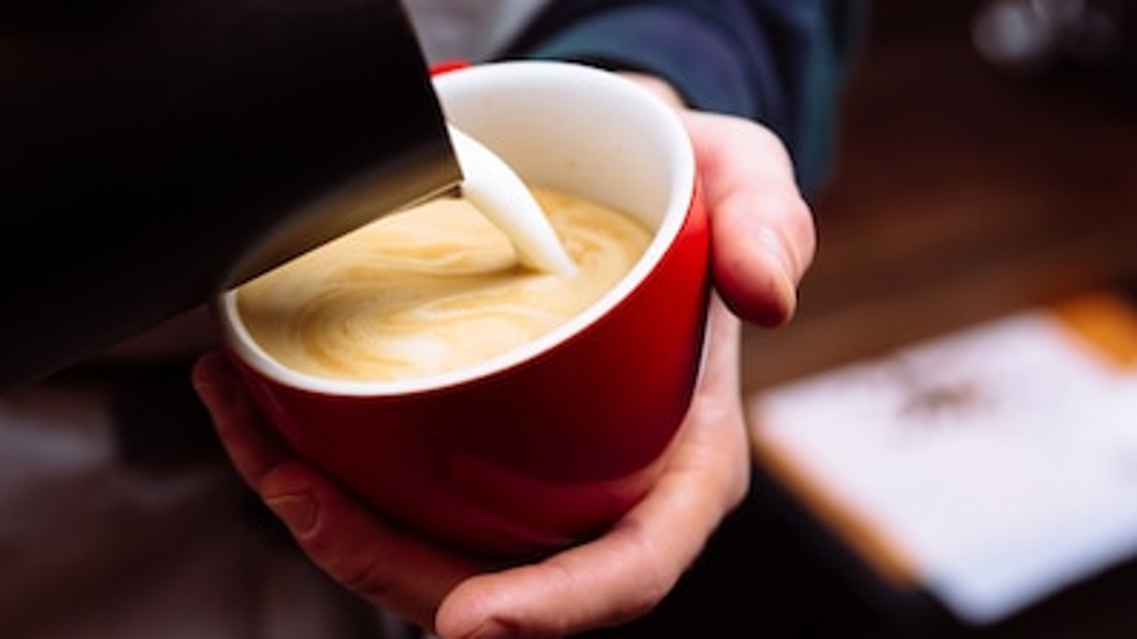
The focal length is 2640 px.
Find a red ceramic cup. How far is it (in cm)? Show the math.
Pixel: (557, 385)
Edges: (425, 534), (660, 104)
Apparent size = sqrt((660 - 425)^2 + (534 - 104)^2) = 490 px
Actual size: about 9.3 cm
Distance from the camera = focal length * actual size / apparent size = 2640 * 9.3 / 490 = 50.1 cm
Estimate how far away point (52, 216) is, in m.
0.442
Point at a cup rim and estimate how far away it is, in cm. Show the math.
Pixel: (551, 336)
Edges: (293, 388), (683, 124)
Apparent size = sqrt((683 - 293)^2 + (388 - 124)^2) = 471 px
Actual size: about 8.9 cm
Distance from the camera = focal length * actual size / apparent size = 2640 * 8.9 / 471 = 49.9 cm
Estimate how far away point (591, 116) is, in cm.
53.9
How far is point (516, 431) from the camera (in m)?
0.489
